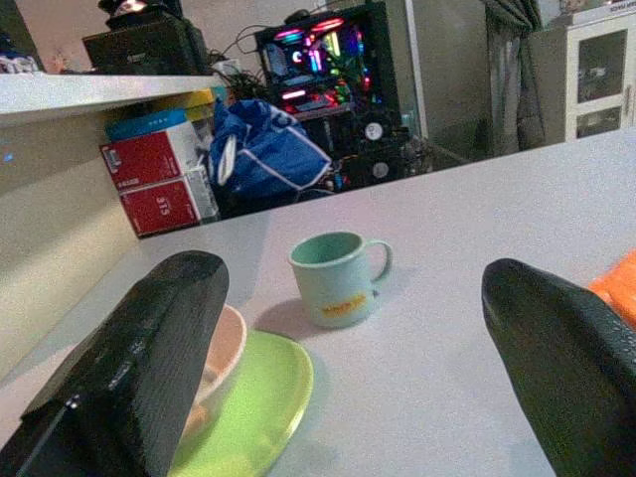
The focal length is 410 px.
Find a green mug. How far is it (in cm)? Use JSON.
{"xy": [339, 278], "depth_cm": 38.7}
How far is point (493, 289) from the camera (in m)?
0.095
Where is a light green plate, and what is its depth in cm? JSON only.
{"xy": [258, 403], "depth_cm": 33.0}
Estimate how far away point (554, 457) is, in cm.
7.4
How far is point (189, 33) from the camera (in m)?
1.093
